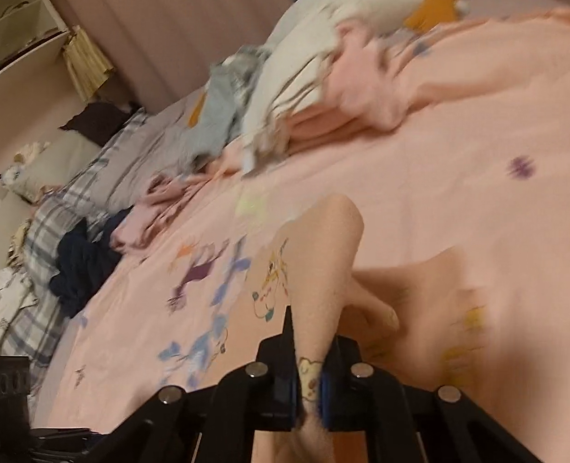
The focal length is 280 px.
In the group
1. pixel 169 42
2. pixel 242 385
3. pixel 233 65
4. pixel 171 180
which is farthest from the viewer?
pixel 169 42

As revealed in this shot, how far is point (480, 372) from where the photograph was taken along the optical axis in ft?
0.401

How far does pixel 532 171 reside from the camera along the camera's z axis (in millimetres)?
179

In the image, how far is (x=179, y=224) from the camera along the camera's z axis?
1.740ft

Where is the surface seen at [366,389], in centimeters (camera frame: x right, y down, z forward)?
(2.2, 4.4, 6.7)

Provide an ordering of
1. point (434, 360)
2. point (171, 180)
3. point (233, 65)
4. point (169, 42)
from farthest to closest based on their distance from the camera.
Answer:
1. point (169, 42)
2. point (171, 180)
3. point (233, 65)
4. point (434, 360)

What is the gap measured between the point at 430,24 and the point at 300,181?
41.4 centimetres

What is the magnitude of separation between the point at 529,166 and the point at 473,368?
0.194m

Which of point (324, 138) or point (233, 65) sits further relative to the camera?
point (233, 65)

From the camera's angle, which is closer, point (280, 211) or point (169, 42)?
point (280, 211)

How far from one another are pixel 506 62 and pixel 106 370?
761 millimetres

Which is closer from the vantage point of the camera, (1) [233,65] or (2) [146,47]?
(1) [233,65]

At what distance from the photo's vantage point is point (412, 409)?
6.0 centimetres

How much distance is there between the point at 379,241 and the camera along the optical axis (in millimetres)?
238

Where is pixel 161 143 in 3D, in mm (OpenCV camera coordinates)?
(-447, -315, 909)

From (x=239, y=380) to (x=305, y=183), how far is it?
0.315 m

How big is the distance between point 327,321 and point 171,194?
0.557 meters

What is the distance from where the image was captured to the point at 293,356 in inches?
3.31

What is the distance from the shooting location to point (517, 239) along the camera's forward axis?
0.518ft

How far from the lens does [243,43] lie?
41.61 inches

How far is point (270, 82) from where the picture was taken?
14.38 inches

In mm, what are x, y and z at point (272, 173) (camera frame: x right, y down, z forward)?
(-20, -89, 427)

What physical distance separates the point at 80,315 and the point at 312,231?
72.9cm
